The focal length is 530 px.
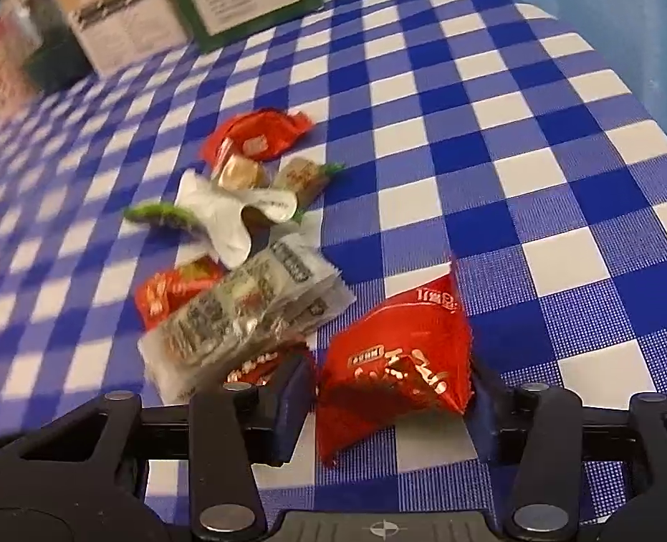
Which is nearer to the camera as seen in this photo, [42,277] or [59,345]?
[59,345]

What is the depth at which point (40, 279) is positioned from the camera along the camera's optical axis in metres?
0.316

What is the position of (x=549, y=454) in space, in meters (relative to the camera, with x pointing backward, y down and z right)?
(-0.071, 0.028, 0.031)

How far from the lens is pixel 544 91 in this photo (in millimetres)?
258

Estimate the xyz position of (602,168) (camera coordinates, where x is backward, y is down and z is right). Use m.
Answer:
(-0.208, -0.043, 0.116)

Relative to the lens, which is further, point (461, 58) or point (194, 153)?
point (194, 153)

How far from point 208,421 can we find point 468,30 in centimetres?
32.2

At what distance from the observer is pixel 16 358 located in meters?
0.272

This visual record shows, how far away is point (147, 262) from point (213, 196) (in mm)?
59

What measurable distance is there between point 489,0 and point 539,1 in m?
0.429

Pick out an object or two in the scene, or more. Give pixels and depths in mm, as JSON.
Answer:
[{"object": "red snack packet", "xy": [396, 360], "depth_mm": 127}, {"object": "table", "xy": [529, 112], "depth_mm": 251}]

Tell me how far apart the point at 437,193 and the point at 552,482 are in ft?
0.606

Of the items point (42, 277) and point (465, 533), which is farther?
point (42, 277)

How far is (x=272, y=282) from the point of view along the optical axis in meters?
0.206

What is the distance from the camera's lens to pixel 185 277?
0.233 metres

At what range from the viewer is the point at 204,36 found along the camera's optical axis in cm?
46.0

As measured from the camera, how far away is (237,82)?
39.1 cm

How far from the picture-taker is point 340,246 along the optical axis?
0.774 feet
